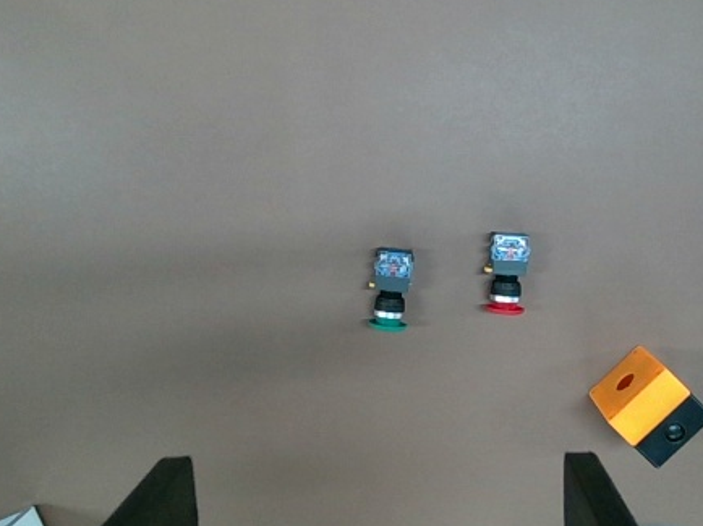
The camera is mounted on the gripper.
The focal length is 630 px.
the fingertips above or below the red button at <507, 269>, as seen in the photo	below
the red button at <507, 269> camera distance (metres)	0.591
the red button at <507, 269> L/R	right
